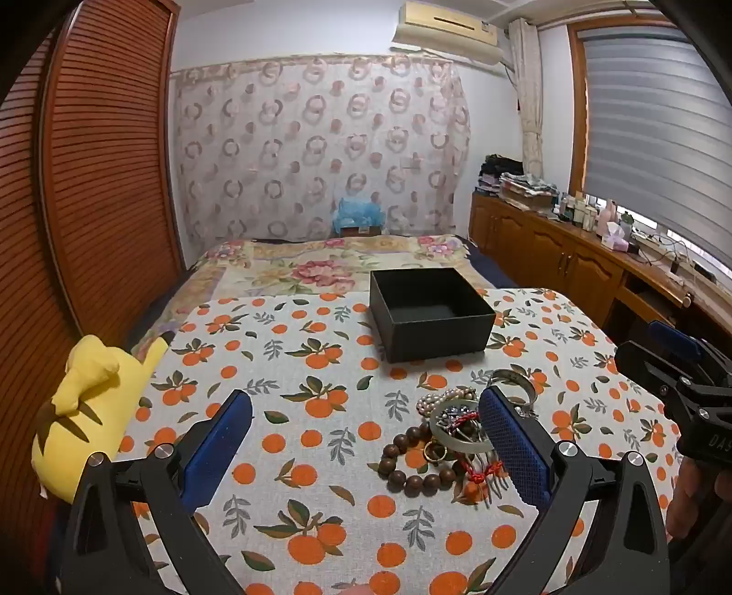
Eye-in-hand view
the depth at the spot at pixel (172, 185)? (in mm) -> That's 1638 mm.
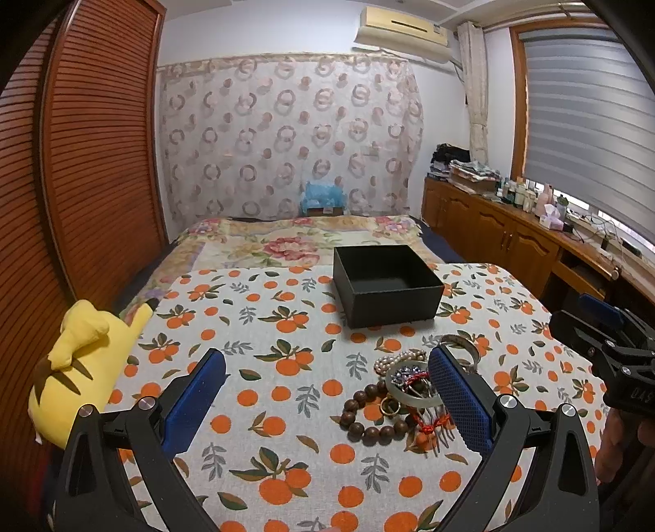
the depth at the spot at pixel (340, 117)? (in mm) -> That's 1805 mm.
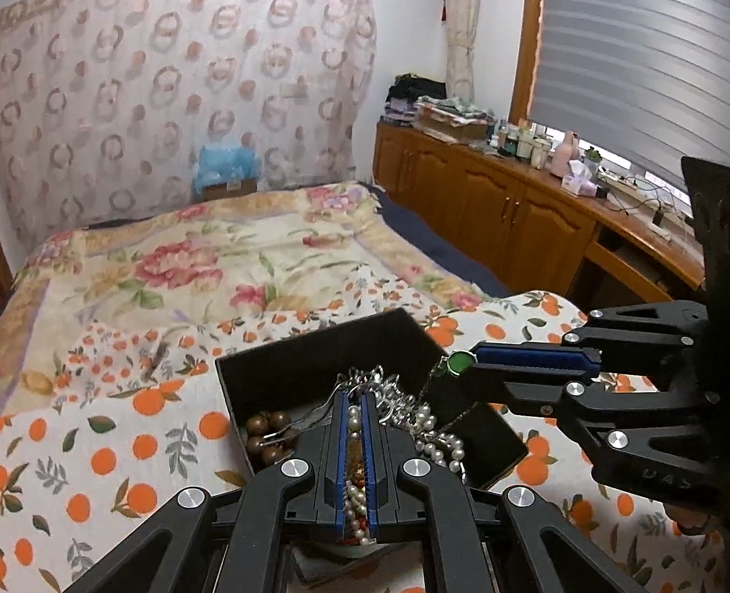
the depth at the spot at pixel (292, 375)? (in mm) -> That's 201 mm.
